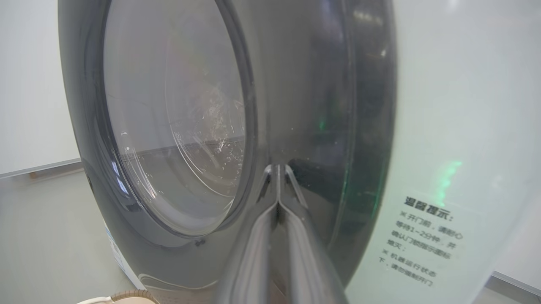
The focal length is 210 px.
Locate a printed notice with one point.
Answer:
[424,240]

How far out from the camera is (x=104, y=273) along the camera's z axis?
597mm

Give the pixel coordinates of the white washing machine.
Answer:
(456, 84)

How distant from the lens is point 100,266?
61.7 cm

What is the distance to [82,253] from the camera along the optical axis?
0.651 meters

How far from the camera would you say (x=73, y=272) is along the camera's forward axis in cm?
58.3

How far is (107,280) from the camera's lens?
57.7cm

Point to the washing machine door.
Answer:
[168,126]

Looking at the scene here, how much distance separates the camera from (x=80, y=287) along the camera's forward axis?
54.4 centimetres
